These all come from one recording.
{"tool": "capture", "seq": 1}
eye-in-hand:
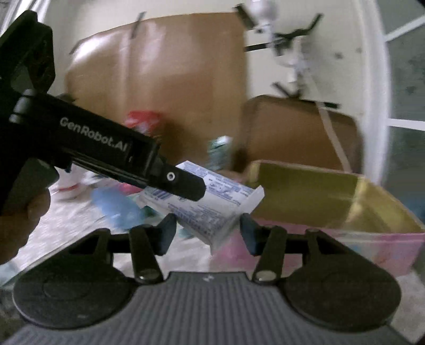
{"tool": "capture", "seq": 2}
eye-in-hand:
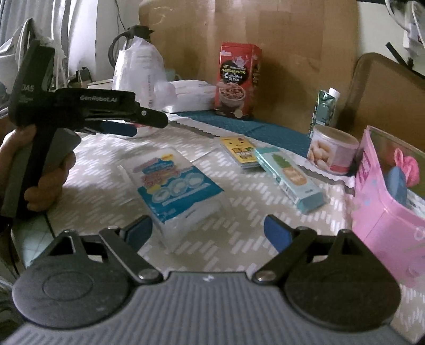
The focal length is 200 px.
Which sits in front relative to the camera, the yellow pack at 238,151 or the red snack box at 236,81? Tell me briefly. The yellow pack.
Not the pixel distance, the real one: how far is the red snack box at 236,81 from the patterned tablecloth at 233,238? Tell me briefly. Straight line: 37.6 centimetres.
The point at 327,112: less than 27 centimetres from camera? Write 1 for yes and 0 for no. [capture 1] 0
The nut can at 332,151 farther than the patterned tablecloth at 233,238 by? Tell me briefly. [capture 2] The nut can at 332,151 is farther by 9.1 centimetres.
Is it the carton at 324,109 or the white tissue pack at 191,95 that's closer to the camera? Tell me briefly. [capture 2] The carton is nearer.
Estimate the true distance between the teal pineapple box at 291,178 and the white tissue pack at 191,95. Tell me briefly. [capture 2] It comes to 33.7 centimetres.
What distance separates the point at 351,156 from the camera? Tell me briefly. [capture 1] Estimated at 46.2 centimetres.
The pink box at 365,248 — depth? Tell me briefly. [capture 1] Maybe 15.9 centimetres.
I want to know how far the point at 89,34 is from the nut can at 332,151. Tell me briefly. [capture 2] Just about 97.6 centimetres.
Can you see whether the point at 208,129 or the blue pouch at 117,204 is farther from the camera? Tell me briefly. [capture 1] The point at 208,129 is further away.
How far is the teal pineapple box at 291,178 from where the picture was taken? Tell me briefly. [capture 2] Close to 21.0 centimetres.
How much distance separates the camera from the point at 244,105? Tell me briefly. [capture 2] Roughly 44.3 centimetres from the viewpoint.
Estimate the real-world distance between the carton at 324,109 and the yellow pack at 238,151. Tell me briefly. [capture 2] Around 26.4 centimetres.
